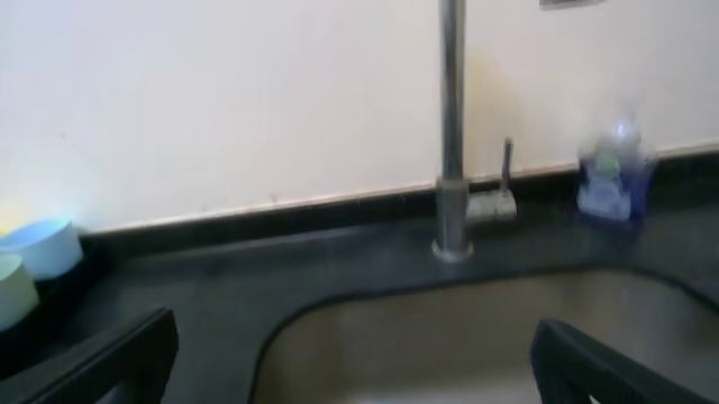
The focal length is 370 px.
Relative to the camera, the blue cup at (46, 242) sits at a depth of 45 cm.
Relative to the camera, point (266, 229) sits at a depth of 52 cm.
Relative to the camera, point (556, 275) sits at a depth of 39 cm.
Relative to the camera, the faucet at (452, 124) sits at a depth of 38 cm.
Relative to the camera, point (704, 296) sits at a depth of 34 cm.
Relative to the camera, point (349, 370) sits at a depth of 34 cm.
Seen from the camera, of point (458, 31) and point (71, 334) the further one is point (71, 334).
